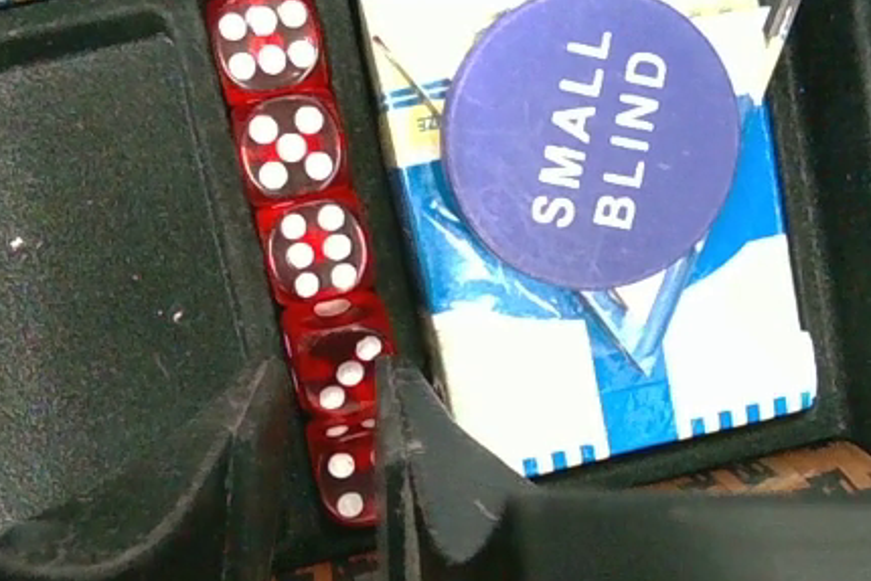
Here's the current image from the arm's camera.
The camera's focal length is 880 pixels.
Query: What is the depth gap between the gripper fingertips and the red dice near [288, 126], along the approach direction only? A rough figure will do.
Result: around 3 centimetres
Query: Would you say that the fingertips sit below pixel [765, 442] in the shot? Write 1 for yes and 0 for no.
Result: 0
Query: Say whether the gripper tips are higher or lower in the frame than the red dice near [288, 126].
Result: lower
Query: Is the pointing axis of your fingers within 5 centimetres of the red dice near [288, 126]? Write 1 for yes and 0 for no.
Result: 1
